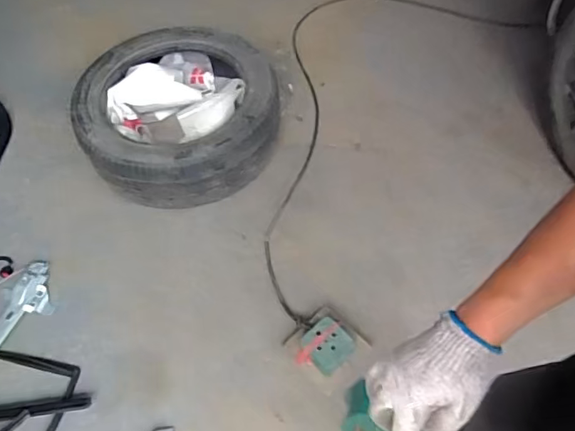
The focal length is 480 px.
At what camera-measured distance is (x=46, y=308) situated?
143.3 centimetres

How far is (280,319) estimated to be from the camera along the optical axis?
1.388m

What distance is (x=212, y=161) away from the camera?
1479 millimetres

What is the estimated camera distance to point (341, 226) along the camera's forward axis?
5.272 ft

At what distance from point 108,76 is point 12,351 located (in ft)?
3.085

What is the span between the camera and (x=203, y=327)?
1367mm

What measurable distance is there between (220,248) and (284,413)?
0.547m

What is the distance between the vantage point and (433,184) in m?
1.721

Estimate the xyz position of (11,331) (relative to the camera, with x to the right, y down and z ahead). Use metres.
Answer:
(-0.814, 0.343, 1.382)

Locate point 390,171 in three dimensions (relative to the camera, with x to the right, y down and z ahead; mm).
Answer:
(372, -158, 1760)

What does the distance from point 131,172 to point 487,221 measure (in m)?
1.178

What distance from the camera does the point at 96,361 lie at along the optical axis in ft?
4.357

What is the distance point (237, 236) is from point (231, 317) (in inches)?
11.14

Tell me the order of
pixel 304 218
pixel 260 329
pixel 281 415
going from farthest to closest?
pixel 304 218, pixel 260 329, pixel 281 415

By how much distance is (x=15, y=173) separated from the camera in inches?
66.47

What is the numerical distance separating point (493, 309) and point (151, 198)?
4.214ft

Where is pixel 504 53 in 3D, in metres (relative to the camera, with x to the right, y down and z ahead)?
(0.845, -0.632, 1.923)

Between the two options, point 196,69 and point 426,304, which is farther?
point 196,69

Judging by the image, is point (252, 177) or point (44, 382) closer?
point (44, 382)

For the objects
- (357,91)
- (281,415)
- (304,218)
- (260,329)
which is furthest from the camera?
(357,91)

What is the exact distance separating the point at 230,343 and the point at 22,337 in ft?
2.024

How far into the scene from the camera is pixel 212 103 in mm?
1550

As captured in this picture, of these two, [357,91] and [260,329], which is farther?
[357,91]
